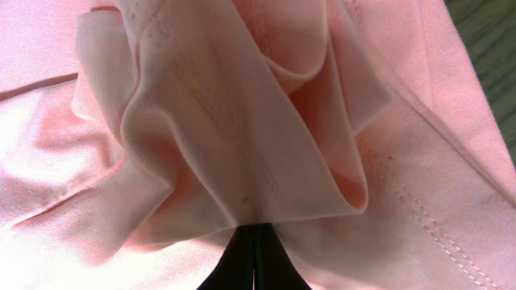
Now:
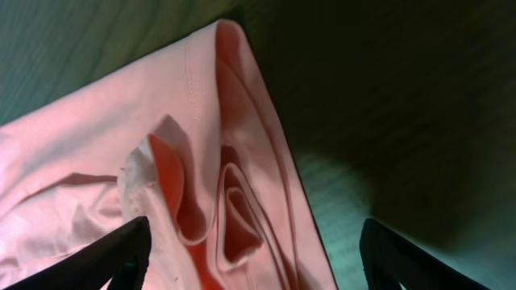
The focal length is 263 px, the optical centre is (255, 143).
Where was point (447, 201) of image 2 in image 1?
out of view
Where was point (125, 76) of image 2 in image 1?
out of view
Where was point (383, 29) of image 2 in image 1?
out of view
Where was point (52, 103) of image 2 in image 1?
out of view
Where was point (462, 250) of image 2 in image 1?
out of view
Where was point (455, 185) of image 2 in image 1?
out of view
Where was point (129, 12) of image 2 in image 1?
out of view
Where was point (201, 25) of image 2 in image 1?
out of view
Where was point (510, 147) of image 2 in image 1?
out of view
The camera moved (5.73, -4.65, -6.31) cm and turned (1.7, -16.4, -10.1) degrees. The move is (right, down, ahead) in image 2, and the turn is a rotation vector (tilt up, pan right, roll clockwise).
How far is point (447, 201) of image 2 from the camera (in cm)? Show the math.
Same point in image 1: out of view, so can't triangulate
Depth by eye ≈ 9.4 cm
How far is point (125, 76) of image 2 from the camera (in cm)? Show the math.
Same point in image 1: out of view, so can't triangulate
Depth by eye ≈ 15.6 cm
